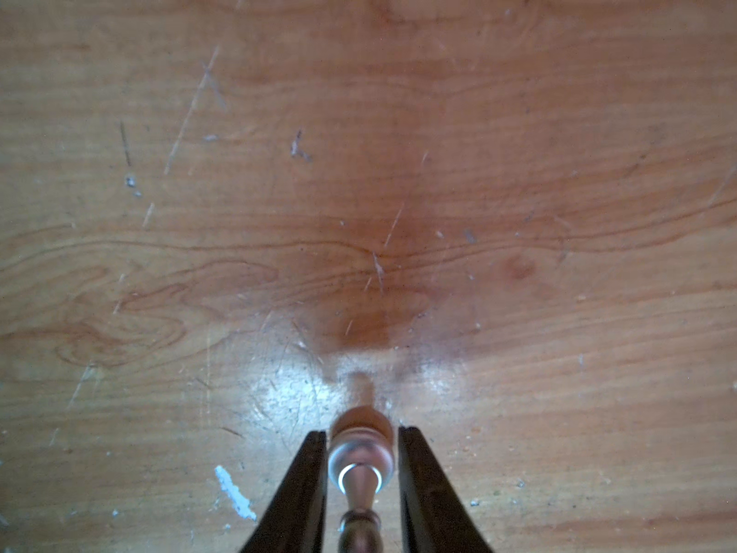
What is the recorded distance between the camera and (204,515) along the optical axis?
129 millimetres

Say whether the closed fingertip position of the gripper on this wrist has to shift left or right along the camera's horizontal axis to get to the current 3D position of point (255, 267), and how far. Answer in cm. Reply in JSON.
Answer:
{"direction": "left", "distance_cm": 3.6}

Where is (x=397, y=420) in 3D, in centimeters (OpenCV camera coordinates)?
(1.1, 5.1, 11.9)

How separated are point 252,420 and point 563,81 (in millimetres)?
146

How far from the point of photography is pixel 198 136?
8.9cm

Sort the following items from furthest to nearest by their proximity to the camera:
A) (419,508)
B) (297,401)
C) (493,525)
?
(493,525) → (297,401) → (419,508)

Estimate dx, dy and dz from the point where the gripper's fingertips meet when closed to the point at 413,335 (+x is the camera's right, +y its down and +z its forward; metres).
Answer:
(0.017, -0.029, 0.013)

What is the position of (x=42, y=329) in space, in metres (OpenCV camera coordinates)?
(-0.112, 0.017, 0.104)

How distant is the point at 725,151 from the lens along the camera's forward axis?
0.319ft

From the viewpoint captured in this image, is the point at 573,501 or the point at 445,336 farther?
the point at 573,501

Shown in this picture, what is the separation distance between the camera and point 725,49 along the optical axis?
0.089 meters

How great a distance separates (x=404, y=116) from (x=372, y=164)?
0.016 metres

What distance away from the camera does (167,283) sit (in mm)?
101

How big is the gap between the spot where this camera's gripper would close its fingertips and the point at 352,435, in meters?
0.016

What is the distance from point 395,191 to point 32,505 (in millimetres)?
184

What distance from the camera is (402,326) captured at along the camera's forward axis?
0.356ft

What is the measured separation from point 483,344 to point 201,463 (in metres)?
0.116

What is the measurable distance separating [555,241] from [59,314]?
16.7cm

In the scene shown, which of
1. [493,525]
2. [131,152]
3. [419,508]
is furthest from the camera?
[493,525]

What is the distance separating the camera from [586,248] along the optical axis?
0.340 feet

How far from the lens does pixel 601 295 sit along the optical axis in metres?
0.109

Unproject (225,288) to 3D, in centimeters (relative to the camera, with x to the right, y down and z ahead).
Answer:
(-4.8, 0.4, 10.2)

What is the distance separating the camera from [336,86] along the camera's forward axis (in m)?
0.087

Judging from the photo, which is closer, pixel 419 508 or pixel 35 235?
pixel 419 508

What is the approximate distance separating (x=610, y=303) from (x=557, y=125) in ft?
0.198

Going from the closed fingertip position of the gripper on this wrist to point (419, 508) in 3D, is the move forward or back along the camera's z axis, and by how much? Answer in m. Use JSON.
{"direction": "back", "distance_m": 0.028}
